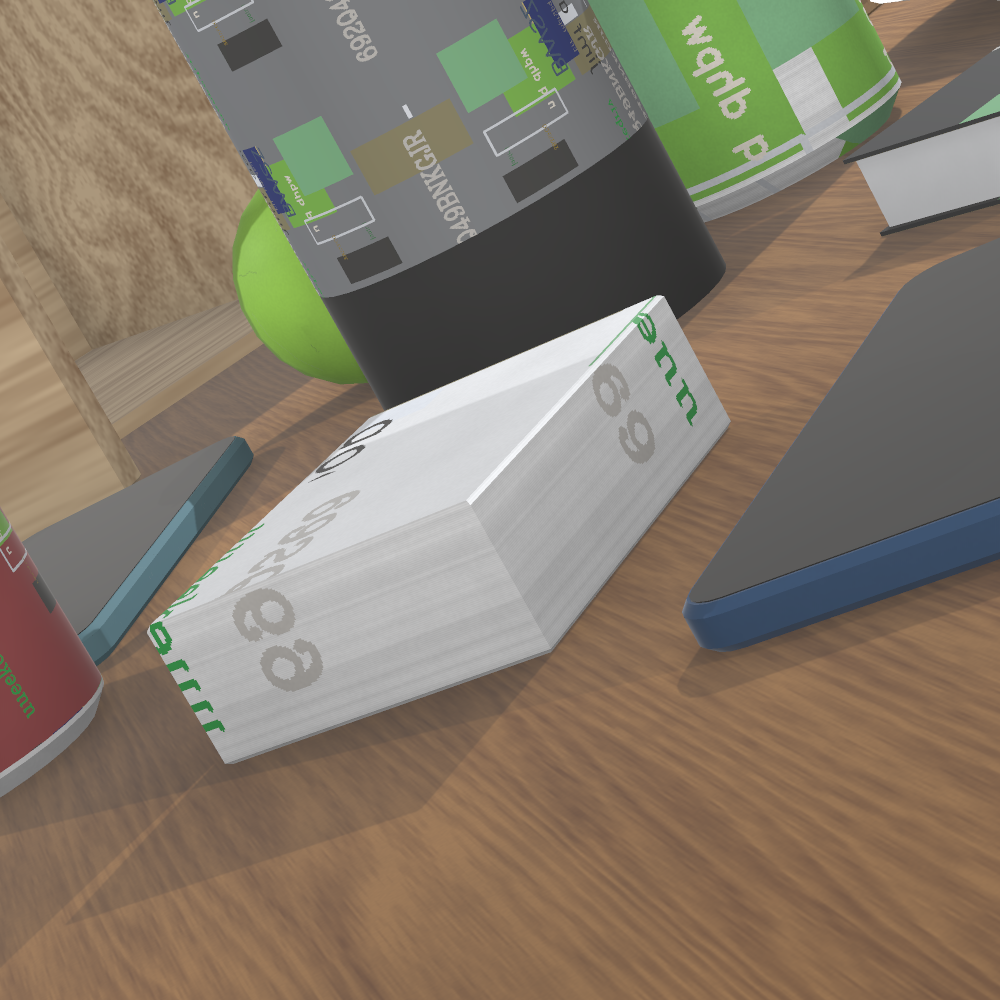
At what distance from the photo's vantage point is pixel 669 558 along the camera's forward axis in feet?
1.517

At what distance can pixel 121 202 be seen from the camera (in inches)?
42.39

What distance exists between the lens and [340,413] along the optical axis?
0.749 meters

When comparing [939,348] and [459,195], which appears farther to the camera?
[459,195]

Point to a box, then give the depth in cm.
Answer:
(445,536), 44.5 cm

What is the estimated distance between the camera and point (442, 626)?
1.486 ft

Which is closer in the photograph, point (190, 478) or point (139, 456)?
point (190, 478)

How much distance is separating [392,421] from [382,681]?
3.36 inches

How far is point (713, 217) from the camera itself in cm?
72.8

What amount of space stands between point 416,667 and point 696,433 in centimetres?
8.1

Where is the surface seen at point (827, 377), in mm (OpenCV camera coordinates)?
(60, -23, 518)

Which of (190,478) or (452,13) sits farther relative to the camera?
(190,478)

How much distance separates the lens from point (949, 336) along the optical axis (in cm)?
46.6

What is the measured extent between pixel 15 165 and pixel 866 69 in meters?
0.492

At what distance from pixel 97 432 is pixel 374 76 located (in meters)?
0.213

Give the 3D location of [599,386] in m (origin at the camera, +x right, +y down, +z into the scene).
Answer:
(0.017, -0.020, 0.486)

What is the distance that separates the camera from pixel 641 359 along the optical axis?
50.1 cm

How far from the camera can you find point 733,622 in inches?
15.67
